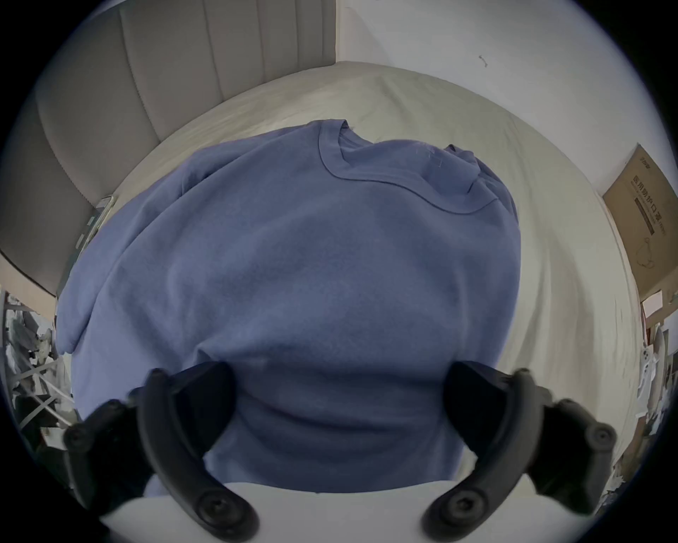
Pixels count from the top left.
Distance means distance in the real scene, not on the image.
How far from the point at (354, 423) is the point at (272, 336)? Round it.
roughly 5 cm
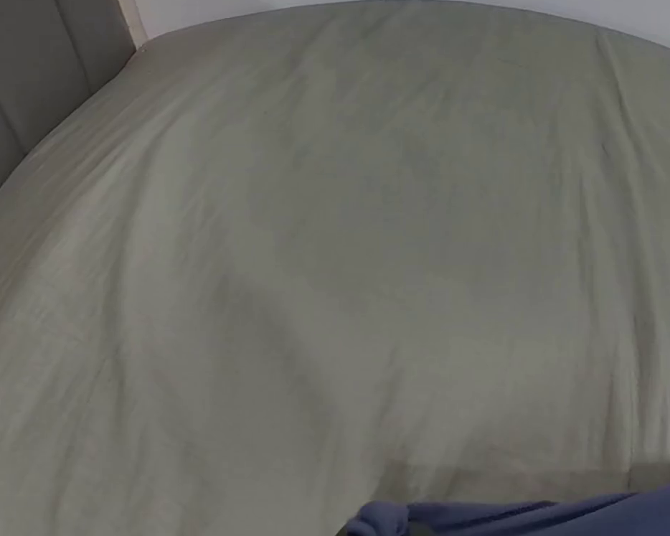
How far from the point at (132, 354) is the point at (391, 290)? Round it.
roughly 13 cm
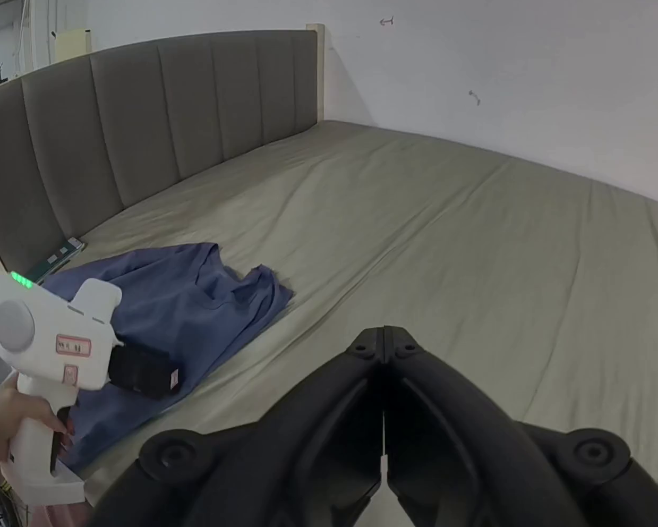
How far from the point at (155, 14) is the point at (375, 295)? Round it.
roughly 224 cm
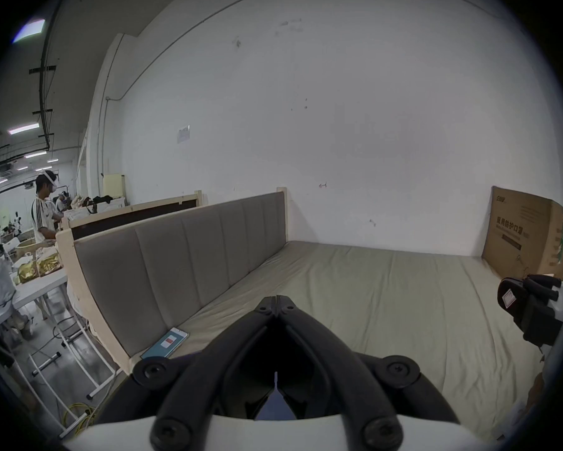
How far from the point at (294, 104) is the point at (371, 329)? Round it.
roughly 130 cm
